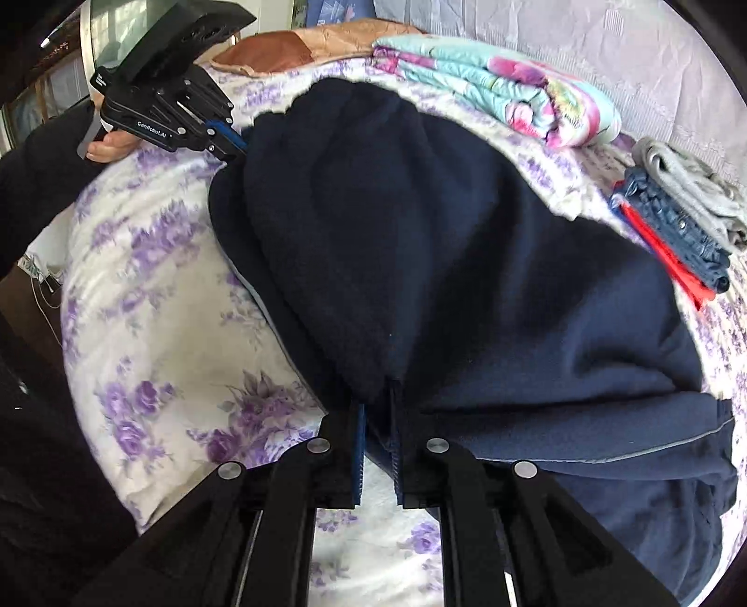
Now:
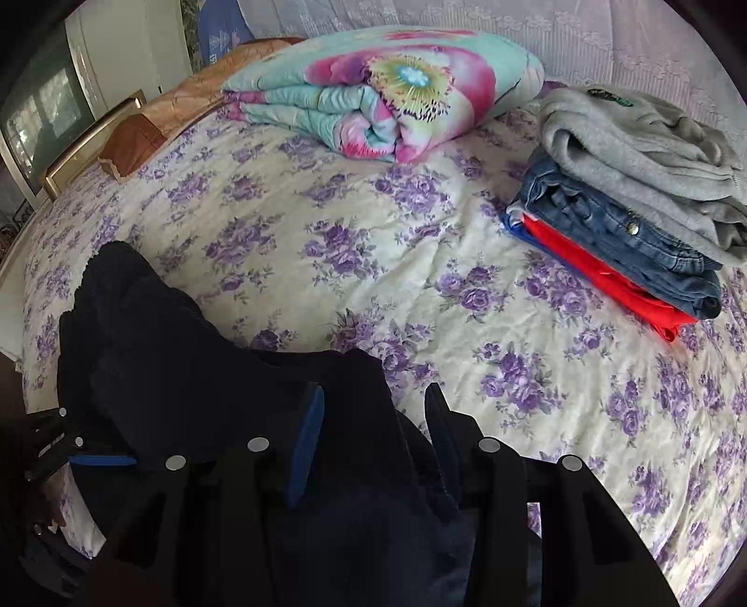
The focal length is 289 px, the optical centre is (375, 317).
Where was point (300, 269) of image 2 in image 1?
hidden
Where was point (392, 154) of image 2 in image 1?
[544, 139]
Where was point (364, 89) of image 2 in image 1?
[541, 91]
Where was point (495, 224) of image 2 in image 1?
[603, 203]
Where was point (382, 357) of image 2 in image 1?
hidden
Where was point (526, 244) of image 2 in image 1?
[620, 220]
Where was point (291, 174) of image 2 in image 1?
[473, 121]
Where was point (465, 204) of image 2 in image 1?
[587, 185]
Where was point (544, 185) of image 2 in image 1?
[637, 186]
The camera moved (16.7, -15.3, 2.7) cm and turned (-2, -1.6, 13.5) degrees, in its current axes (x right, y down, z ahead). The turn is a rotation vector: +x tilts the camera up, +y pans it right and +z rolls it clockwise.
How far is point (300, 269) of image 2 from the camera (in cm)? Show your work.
In image 1: hidden, so can't triangulate
Depth ≈ 20.4 cm
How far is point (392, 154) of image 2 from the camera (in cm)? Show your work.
In image 1: (544, 139)
Lens distortion: too large to triangulate
Depth ≈ 26.4 cm
